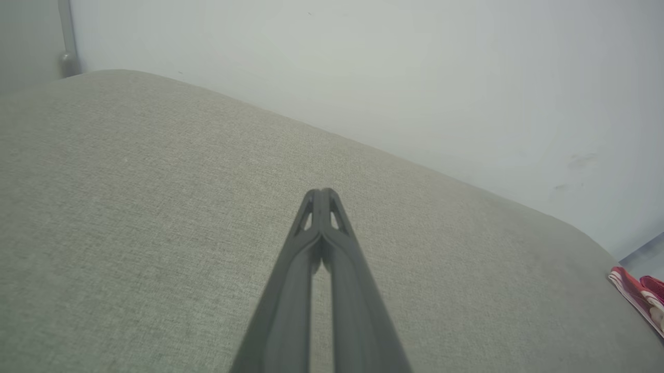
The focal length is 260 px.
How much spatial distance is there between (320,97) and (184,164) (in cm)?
44.7

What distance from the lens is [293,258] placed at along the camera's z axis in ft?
0.239

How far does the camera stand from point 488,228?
1.258 feet

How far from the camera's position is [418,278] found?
257 mm

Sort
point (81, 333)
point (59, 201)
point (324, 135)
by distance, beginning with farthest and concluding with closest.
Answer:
point (324, 135) > point (59, 201) > point (81, 333)

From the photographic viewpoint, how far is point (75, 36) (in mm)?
619

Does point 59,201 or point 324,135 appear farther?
point 324,135

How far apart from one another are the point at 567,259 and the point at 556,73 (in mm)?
454

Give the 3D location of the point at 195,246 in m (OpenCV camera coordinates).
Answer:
(-0.111, 0.056, 0.204)

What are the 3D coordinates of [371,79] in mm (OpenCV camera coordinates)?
(96, -240, 620)

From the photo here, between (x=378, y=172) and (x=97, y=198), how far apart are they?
1.113 feet

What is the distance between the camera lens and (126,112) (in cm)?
31.1

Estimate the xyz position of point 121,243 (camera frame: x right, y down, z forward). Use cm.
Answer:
(-16.0, 5.0, 18.6)

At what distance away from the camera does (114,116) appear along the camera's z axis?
11.74 inches

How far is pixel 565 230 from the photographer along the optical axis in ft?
1.658

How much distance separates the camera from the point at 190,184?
0.820 feet

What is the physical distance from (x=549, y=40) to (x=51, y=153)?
0.874m

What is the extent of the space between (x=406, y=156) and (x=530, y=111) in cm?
33.1

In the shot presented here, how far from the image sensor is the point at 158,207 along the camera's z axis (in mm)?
219

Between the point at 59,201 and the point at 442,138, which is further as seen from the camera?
the point at 442,138

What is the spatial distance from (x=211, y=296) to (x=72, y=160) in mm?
190

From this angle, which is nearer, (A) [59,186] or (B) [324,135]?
(A) [59,186]

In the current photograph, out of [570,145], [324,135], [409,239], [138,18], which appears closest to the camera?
[409,239]
